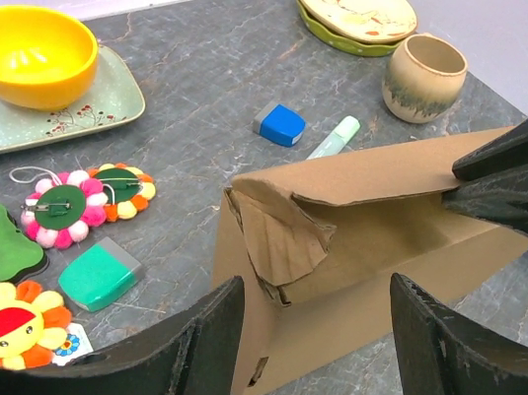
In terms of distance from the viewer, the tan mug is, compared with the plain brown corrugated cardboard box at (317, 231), farther.
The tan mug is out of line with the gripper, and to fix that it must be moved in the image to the left.
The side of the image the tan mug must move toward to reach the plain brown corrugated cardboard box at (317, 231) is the left.
